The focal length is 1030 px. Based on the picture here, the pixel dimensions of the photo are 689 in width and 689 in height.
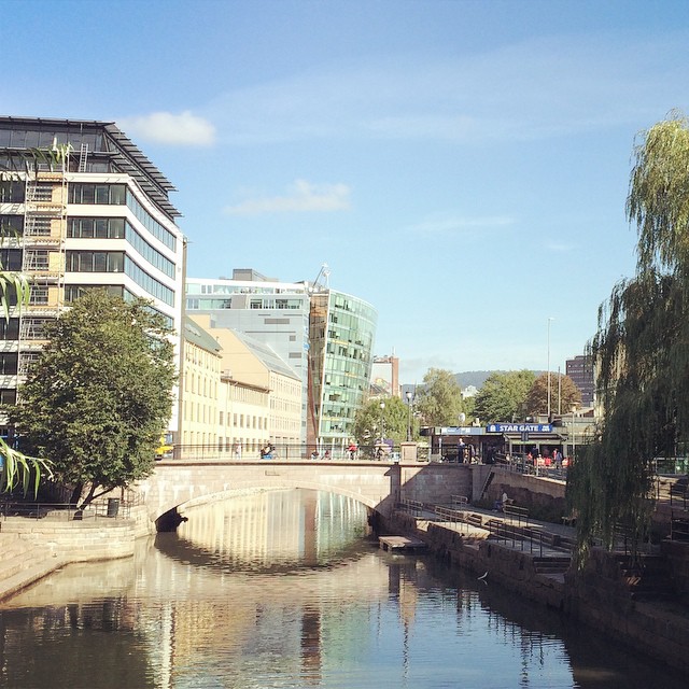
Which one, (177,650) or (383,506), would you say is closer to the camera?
(177,650)

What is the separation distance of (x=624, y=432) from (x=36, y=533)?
35686 mm

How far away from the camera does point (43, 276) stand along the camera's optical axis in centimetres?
7662

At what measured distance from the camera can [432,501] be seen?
76.1 m

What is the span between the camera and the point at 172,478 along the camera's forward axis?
7212 cm

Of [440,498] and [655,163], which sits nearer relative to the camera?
[655,163]

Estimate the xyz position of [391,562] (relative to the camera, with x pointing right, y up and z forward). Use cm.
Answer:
(268, -1248, 5872)

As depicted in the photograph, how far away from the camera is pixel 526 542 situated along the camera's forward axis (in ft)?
169

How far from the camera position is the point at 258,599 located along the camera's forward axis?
4569 centimetres

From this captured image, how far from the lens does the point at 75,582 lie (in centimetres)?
4847

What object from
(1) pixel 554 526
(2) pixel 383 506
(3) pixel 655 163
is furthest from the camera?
(2) pixel 383 506

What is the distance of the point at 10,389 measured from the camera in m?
76.1

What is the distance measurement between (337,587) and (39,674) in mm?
20867

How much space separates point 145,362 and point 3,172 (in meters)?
43.5

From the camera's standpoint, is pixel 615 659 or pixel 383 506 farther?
pixel 383 506

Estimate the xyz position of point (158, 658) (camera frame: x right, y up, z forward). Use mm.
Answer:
(-6058, -10237, 33469)

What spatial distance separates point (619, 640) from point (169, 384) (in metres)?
34.6

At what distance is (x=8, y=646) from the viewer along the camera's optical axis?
3394 centimetres

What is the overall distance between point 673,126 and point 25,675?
1030 inches

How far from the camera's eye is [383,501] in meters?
75.4

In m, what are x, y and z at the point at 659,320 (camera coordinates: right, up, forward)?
(9.69, 0.75, 31.58)

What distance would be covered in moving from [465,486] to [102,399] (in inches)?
1188

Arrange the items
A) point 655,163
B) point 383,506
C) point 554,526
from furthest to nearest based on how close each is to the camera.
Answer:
1. point 383,506
2. point 554,526
3. point 655,163
